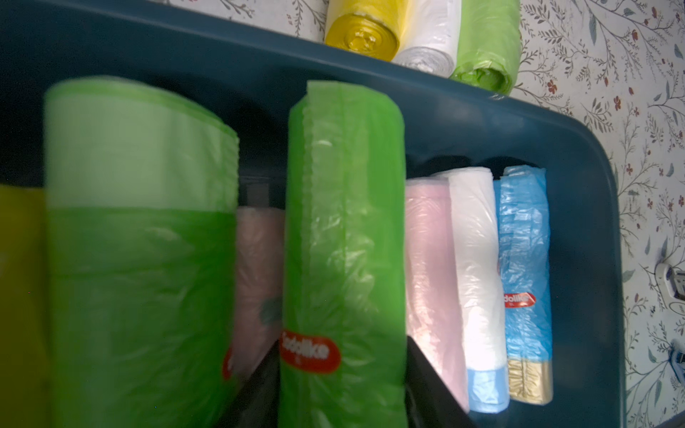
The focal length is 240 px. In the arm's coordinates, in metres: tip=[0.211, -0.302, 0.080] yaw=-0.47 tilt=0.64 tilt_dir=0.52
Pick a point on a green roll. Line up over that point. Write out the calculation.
Green roll: at (353, 248)
Spot straight below the gripper: (342, 348)
Offset right in the image ≈ -0.009 m (as if seen from straight overhead; perspective puts the point's pixel right of the landing spot)
Offset up in the image ≈ 0.039 m
Image right, in the arm's axes = (cos(yaw), sin(yaw)) = (cos(-0.47), sin(-0.47)) = (0.892, -0.453)
Image up, in the arm's axes = (-sin(yaw), cos(yaw)) = (0.453, 0.892)
Move = offset right × image right + offset up × image up = -0.009 × (0.892, -0.453) + 0.039 × (0.453, 0.892) = (0.010, 0.039) m
Goal = tip + move = (0.211, -0.302) + (0.010, 0.039) = (0.221, -0.263) m
Distance to move = √(0.010² + 0.039²) = 0.040 m
Lined up before moving (within 0.02 m)? 0.040 ≥ 0.02, so no
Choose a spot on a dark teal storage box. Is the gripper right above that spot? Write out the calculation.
Dark teal storage box: at (241, 69)
Spot straight below the gripper: (342, 348)
Offset right in the image ≈ -0.038 m
Offset up in the image ≈ 0.099 m
Image right, in the arm's axes = (cos(yaw), sin(yaw)) = (cos(-0.47), sin(-0.47)) = (0.892, -0.453)
Image up, in the arm's axes = (-sin(yaw), cos(yaw)) = (0.453, 0.892)
Move = offset right × image right + offset up × image up = -0.038 × (0.892, -0.453) + 0.099 × (0.453, 0.892) = (0.011, 0.106) m
Goal = tip + move = (0.211, -0.302) + (0.011, 0.106) = (0.222, -0.196) m
Distance to move = √(0.011² + 0.106²) = 0.107 m
Lined up (within 0.02 m)? 0.107 ≥ 0.02, so no
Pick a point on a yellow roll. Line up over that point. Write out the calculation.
Yellow roll: at (362, 23)
Spot straight below the gripper: (342, 348)
Offset right in the image ≈ 0.025 m
Offset up in the image ≈ 0.153 m
Image right, in the arm's axes = (cos(yaw), sin(yaw)) = (cos(-0.47), sin(-0.47)) = (0.892, -0.453)
Image up, in the arm's axes = (-sin(yaw), cos(yaw)) = (0.453, 0.892)
Move = offset right × image right + offset up × image up = 0.025 × (0.892, -0.453) + 0.153 × (0.453, 0.892) = (0.092, 0.125) m
Goal = tip + move = (0.211, -0.302) + (0.092, 0.125) = (0.303, -0.177) m
Distance to move = √(0.092² + 0.125²) = 0.155 m
Lined up before moving (within 0.02 m)? 0.155 ≥ 0.02, so no
